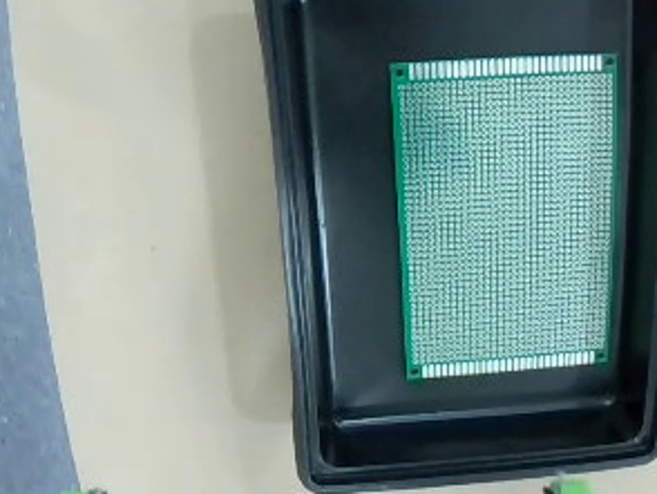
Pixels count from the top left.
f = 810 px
**Question:** What's the length of the vector from the surface at column 54, row 466 to the surface at column 170, row 7? Report lengths in cm.
**Answer:** 127.6

**Question:** What's the distance to the surface at column 170, row 7 from the camera position? Report lengths in cm.
**Answer:** 25.9

**Question:** Taking 70 centimeters as the threshold, is the surface at column 153, row 401 beyond it from the camera? Yes or no?
**Answer:** no

**Question:** Estimate depth: the surface at column 54, row 466. Report lengths in cm.
**Answer:** 135.6

**Question:** What depth does the camera see the surface at column 186, row 318 at? Report lengths in cm.
**Answer:** 29.8

**Question:** Tell me how far into the scene the surface at column 559, row 179 sits, measured from the camera. Report lengths in cm.
**Answer:** 27.6

**Question:** Let me know the depth of the surface at column 629, row 280. Report lengths in cm.
**Answer:** 28.3

**Question:** The surface at column 629, row 280 to the surface at column 559, row 179, how far? Report lengths in cm.
**Answer:** 4.7

